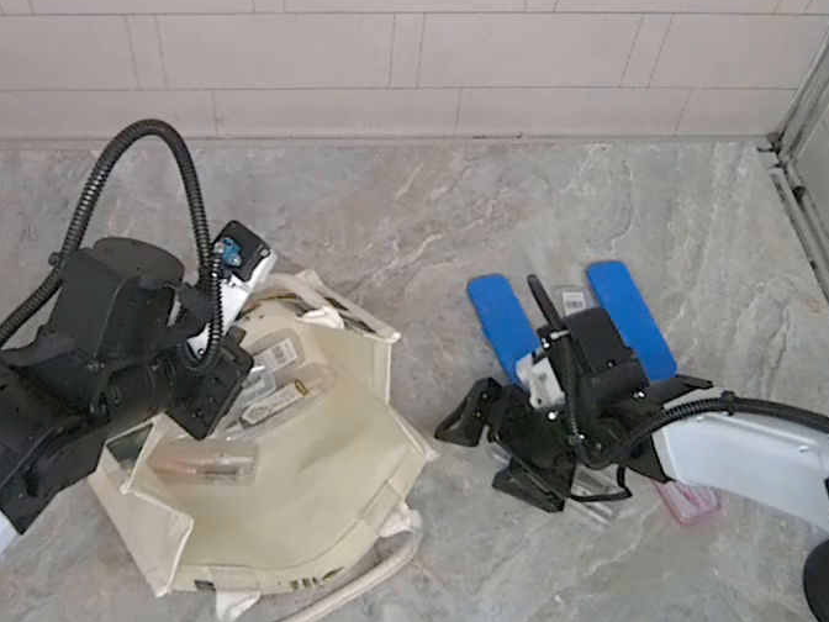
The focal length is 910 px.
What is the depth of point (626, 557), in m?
0.865
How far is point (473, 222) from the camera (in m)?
1.126
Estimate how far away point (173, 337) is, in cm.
61.2
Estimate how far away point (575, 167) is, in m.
1.193
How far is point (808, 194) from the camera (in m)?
1.217
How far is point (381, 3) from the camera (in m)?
1.092
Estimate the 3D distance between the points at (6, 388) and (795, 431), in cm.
47.0
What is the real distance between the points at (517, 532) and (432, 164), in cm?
49.0
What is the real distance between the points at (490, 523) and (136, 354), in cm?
49.6
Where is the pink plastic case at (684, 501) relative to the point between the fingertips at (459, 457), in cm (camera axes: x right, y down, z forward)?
21.5, 3.8, -2.0
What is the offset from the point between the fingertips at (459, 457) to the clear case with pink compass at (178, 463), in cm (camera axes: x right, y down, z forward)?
-27.6, 0.1, -1.9
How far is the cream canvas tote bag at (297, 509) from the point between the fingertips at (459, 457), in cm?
17.5
